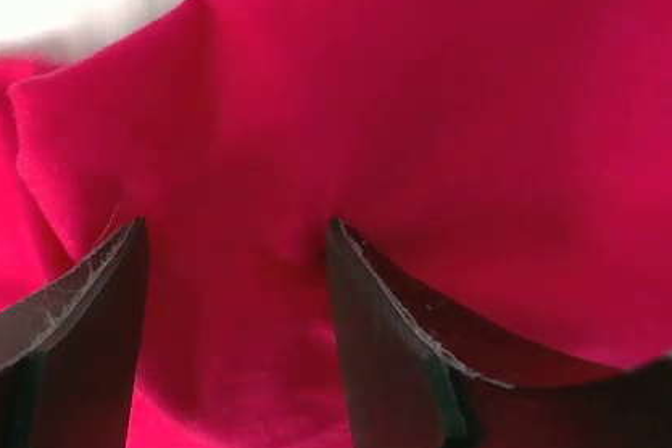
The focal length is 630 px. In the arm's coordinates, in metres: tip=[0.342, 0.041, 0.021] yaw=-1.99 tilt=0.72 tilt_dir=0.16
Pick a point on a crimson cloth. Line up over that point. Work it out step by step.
Crimson cloth: at (503, 76)
Where the gripper would land: (239, 237)
Offset right in the image ≈ 0.054 m
Offset up in the image ≈ 0.041 m
Image right, in the arm's axes = (cos(yaw), sin(yaw)) = (cos(-1.99), sin(-1.99)) = (-0.407, -0.913)
Image up, in the arm's axes = (-sin(yaw), cos(yaw)) = (0.913, -0.407)
Move = offset right * image right + offset up * image up = 0.054 * (-0.407, -0.913) + 0.041 * (0.913, -0.407) = (0.015, -0.066) m
New position = tip + move = (0.342, 0.041) + (0.015, -0.066) = (0.357, -0.025) m
Distance to move = sqrt(0.015^2 + (-0.066)^2) = 0.068 m
Lined up to begin with (within 0.02 m)? 0.068 >= 0.02, so no
